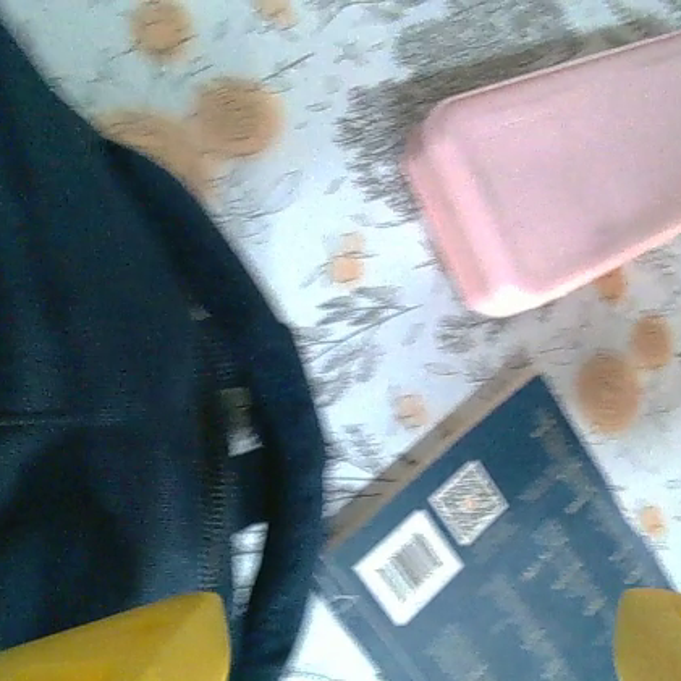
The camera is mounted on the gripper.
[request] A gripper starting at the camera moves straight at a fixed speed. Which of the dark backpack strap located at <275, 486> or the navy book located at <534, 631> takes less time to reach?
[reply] the dark backpack strap
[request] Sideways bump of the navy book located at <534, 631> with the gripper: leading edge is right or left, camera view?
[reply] right
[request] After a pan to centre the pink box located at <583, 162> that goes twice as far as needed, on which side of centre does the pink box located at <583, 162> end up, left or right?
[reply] left
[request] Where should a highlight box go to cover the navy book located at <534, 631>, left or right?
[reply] right
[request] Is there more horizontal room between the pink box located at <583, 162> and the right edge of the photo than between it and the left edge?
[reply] no
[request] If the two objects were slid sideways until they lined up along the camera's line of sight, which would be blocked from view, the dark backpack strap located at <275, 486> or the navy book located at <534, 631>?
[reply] the navy book
